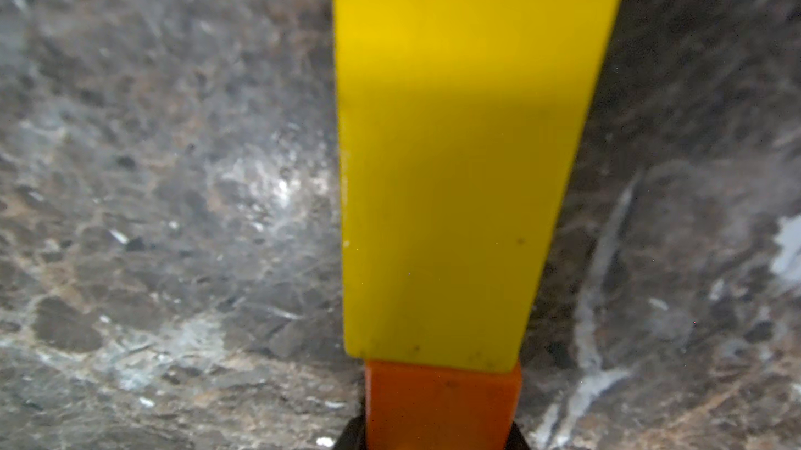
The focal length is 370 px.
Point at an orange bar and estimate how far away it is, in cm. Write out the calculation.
Position in the image: (439, 413)
Edges: (368, 449), (502, 449)
Apparent span = 502 − 368 = 134 px
Physical span ≈ 2.8 cm
Depth = focal length × physical span / apparent span = 370 × 2.8 / 134 = 7.7 cm
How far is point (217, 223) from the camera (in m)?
0.070
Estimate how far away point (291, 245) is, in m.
0.072
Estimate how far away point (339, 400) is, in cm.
9.3
